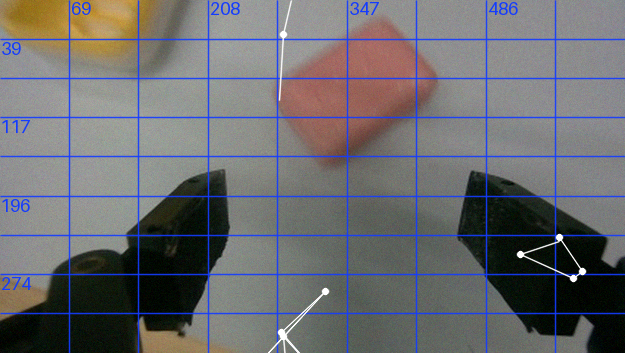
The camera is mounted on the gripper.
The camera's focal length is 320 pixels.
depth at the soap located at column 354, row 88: 6.7 inches
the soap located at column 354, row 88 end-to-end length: 3.1 inches
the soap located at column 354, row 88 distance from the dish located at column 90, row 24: 7.6 inches
